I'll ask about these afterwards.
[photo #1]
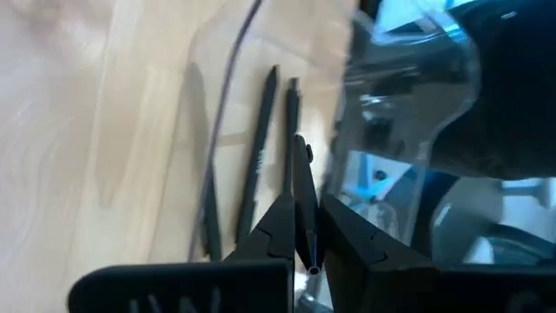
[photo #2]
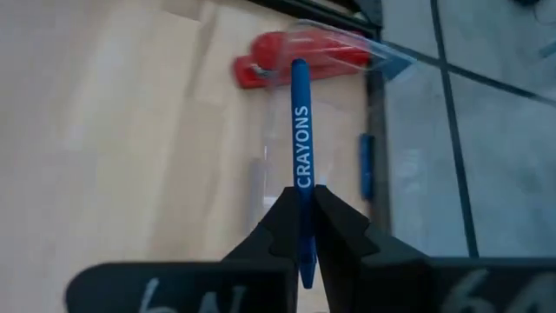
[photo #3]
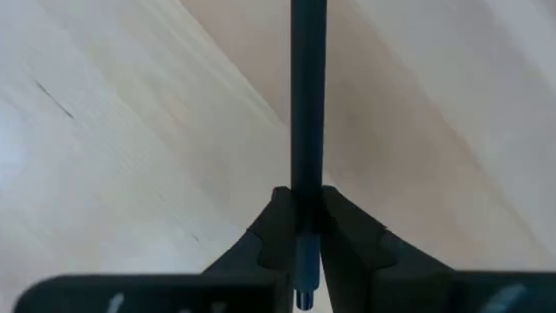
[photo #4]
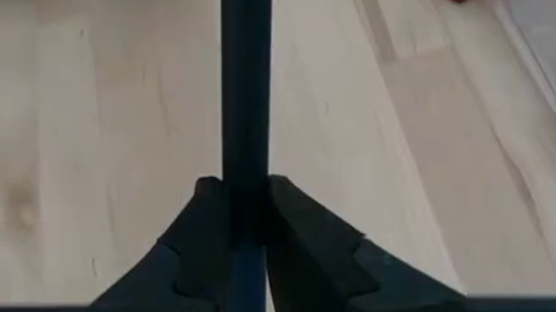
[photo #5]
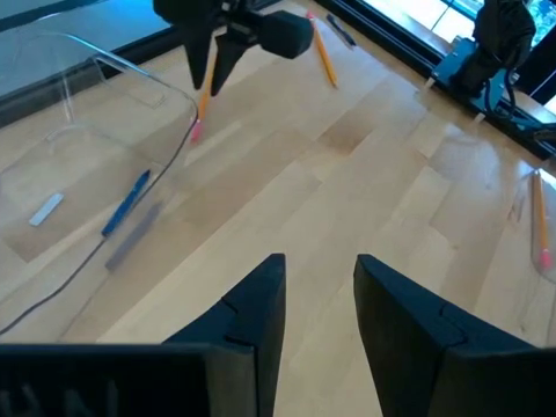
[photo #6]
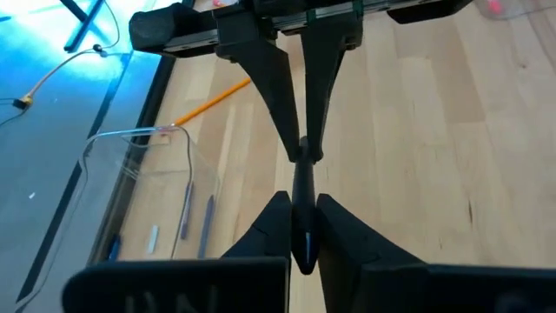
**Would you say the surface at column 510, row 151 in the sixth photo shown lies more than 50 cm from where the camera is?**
No.

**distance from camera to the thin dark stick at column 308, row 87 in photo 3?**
Roughly 9.7 cm.

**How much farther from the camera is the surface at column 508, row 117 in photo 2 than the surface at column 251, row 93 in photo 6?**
99.9 cm.

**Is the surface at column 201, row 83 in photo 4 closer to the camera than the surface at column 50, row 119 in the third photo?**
No.

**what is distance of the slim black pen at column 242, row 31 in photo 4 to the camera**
Roughly 9.5 cm.

